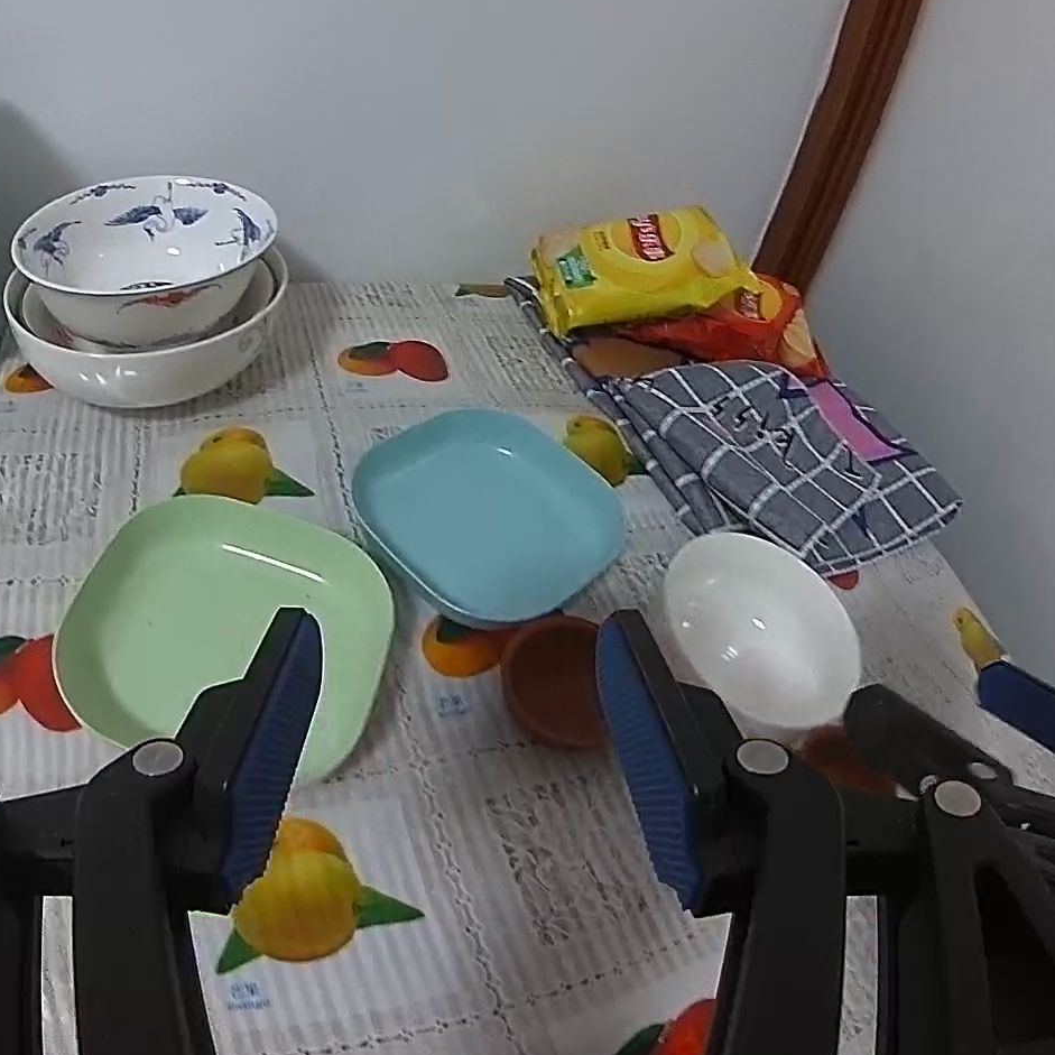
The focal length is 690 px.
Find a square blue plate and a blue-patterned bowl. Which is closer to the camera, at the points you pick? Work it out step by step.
Square blue plate: at (491, 514), depth ≈ 40.7 cm
Blue-patterned bowl: at (130, 260), depth ≈ 46.2 cm
Depths: 40.7 < 46.2
Answer: square blue plate
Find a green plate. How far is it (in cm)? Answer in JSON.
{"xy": [174, 610], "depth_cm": 30.7}
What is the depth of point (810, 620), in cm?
34.3
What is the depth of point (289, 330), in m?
0.512
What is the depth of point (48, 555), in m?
0.319
